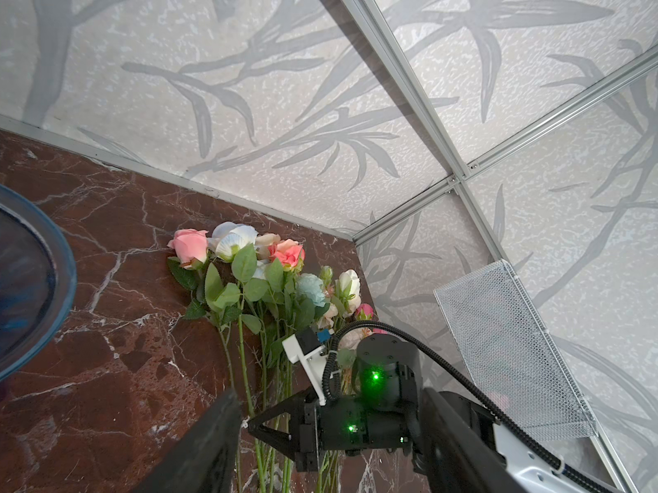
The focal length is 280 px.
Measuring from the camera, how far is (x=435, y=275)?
2.757ft

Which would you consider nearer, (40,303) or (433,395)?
(433,395)

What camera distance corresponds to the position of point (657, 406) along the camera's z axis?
0.549 metres

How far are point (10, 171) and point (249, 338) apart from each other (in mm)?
357

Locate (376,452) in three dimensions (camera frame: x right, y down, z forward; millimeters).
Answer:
(100, 405, 583)

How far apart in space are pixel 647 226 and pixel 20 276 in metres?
0.950

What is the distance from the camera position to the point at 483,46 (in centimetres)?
48.1

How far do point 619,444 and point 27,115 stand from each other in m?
1.153

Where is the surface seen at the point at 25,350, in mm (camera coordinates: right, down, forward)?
(-129, 41, 118)

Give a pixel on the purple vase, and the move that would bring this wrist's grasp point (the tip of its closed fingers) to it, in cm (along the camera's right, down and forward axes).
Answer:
(59, 273), offset (-13.4, -3.8, 4.4)

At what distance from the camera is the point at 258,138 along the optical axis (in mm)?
510

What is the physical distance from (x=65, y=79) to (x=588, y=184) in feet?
3.267

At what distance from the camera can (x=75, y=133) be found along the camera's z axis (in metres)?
0.398

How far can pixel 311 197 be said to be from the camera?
723 millimetres

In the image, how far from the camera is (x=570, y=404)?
0.596 m

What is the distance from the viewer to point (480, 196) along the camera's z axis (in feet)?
2.602

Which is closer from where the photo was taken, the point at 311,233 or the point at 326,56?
the point at 326,56

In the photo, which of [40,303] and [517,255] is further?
[517,255]

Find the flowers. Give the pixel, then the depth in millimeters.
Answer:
(260, 277), 479 millimeters
